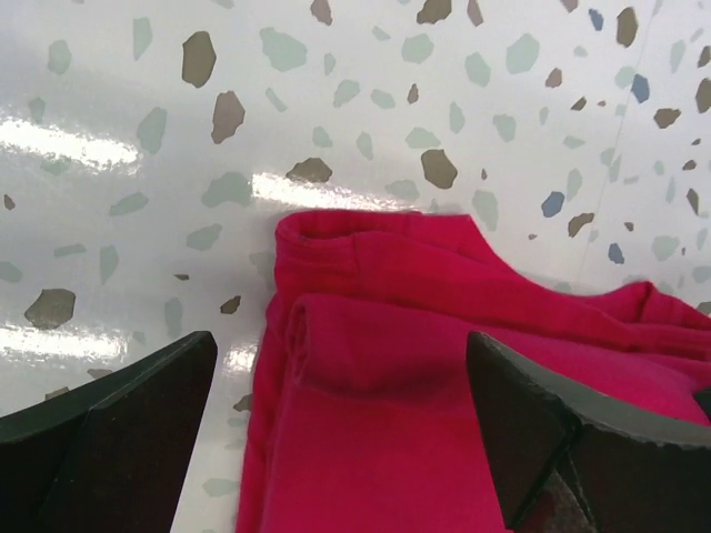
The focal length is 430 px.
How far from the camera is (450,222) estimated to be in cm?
20.4

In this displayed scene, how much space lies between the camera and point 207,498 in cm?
20.1

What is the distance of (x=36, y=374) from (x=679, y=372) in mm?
285

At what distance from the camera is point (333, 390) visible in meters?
0.173

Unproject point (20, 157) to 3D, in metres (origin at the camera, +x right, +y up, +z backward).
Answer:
(-0.123, 0.041, -0.154)

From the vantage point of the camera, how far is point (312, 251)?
17.5cm

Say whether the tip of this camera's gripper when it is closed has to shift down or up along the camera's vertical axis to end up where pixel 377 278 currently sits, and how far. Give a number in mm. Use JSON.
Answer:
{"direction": "up", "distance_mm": 21}

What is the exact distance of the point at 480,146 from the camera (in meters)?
0.210

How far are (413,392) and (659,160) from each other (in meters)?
0.202

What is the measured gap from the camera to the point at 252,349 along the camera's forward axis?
0.194 meters

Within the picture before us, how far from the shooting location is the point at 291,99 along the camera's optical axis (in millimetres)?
180

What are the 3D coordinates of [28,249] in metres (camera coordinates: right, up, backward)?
(-0.125, 0.008, -0.160)

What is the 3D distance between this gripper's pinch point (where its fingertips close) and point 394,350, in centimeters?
3.4

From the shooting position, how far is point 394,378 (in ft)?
0.569

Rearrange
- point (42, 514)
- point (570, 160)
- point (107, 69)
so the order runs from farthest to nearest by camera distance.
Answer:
point (570, 160) → point (107, 69) → point (42, 514)

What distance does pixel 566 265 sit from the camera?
24.0 cm

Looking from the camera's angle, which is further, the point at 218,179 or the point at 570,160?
the point at 570,160

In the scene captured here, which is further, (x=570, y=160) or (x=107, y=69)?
(x=570, y=160)

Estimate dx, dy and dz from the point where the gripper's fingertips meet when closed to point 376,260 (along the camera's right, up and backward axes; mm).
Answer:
(14, 28, -35)

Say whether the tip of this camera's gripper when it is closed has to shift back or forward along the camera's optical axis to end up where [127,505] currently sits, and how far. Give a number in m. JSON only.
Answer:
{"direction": "back", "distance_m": 0.056}

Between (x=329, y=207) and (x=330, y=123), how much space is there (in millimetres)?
36

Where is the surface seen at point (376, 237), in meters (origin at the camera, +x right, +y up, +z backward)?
(0.006, 0.014, -0.183)

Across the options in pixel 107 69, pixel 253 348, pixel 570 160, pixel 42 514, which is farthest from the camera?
pixel 570 160

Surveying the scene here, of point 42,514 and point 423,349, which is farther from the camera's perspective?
point 423,349

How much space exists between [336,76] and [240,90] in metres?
0.041

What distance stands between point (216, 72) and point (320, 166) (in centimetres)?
5.5

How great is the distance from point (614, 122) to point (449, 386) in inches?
6.81
